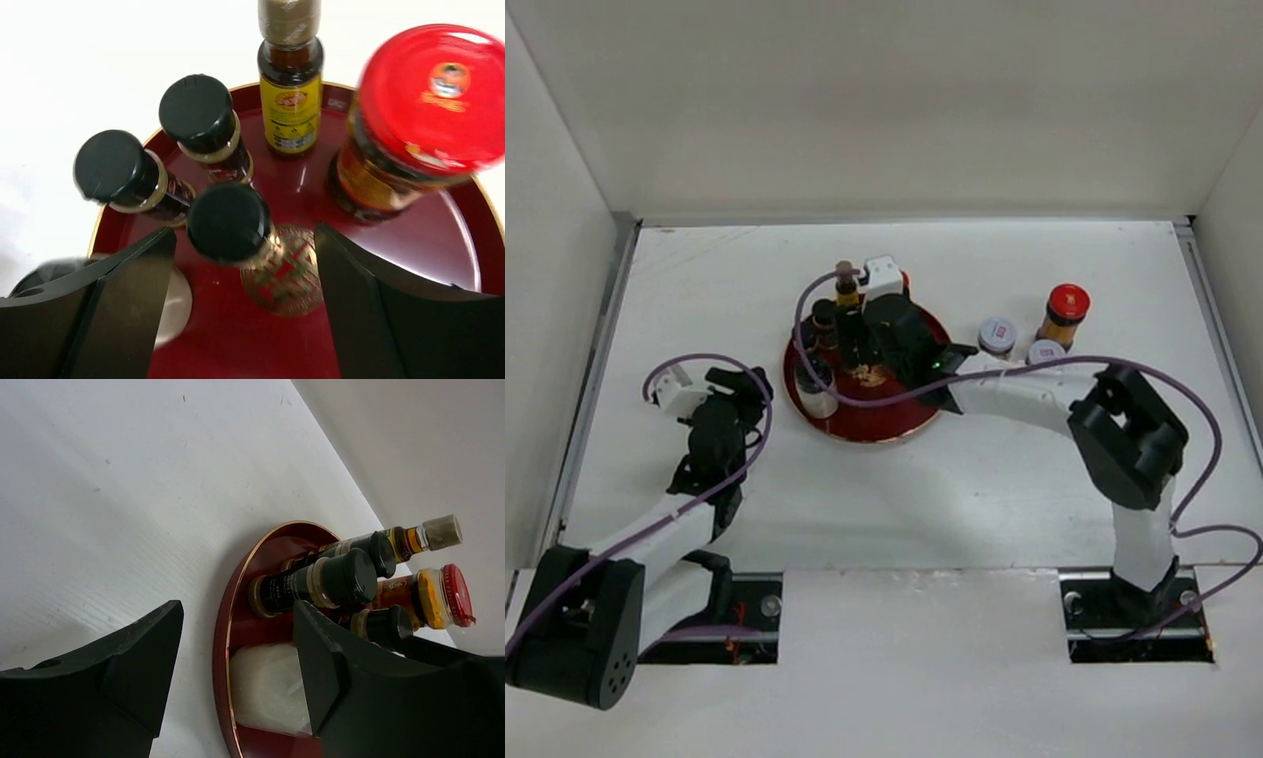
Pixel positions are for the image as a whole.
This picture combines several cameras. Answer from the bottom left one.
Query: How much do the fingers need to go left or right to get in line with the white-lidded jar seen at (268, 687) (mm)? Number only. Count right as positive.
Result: 20
